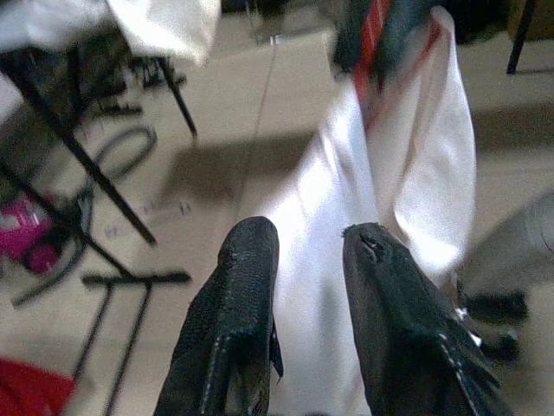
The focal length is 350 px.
Could you estimate how far the surface at (246, 282) is from the camera (cm)? Leave out the unit.
Answer: 6.7
Kindly provide the distance between the surface at (383, 315) and the surface at (170, 39). (in cm) Leave out the unit.
Answer: 61.0
What is the distance between the camera and the surface at (534, 202) (cm)? Leave out the unit.
Answer: 39.5
Kindly provide the distance between the surface at (518, 295) and the surface at (246, 282). (in cm) Leave out the unit.
Answer: 55.8
Which is closer to the camera if you compare the surface at (183, 352) and the surface at (495, 254)?
Answer: surface at (183, 352)
Any idea how far the surface at (495, 254) is from the surface at (534, 202) (cm)? Leave out the unit.
Answer: 8.7
